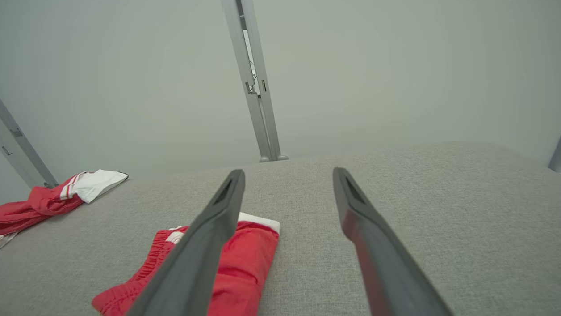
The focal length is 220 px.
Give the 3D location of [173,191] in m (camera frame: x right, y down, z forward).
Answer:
(-0.207, 0.066, 0.429)

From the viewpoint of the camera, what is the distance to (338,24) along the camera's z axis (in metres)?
0.592

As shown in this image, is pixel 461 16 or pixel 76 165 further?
pixel 76 165

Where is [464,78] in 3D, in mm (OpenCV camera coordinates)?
(528, -229, 618)

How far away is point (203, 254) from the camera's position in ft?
0.222

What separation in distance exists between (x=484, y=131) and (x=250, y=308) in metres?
0.858

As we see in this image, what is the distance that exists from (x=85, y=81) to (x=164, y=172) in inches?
16.24

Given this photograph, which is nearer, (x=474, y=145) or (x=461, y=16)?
(x=474, y=145)

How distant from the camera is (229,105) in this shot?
0.728 meters

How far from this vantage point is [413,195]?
1.013ft

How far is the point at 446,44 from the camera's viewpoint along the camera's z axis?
1.921 feet

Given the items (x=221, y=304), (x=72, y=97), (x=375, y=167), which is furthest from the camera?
(x=72, y=97)

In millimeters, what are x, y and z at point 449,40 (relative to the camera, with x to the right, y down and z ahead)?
(458, -317, 581)

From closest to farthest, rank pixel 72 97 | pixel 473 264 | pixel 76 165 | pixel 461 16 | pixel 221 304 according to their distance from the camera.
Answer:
pixel 221 304 → pixel 473 264 → pixel 461 16 → pixel 72 97 → pixel 76 165

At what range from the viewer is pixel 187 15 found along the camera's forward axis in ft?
2.022

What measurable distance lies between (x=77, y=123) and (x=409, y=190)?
109.9 centimetres

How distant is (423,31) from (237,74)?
0.532m

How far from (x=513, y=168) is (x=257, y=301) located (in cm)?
42.5

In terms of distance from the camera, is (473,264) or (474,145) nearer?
(473,264)

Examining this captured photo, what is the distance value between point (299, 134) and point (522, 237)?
585mm

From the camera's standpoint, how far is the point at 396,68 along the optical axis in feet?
2.053

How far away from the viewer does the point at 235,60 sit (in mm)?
661

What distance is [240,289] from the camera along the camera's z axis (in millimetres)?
192
